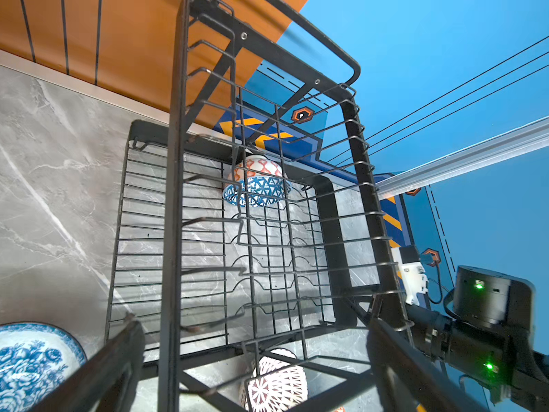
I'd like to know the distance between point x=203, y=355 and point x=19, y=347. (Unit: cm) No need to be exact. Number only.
20

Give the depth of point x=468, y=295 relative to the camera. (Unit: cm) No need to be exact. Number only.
29

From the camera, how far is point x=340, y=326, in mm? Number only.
454

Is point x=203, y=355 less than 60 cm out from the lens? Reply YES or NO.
YES

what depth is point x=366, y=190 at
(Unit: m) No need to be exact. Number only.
0.25

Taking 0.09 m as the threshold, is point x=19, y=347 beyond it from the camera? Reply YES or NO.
YES

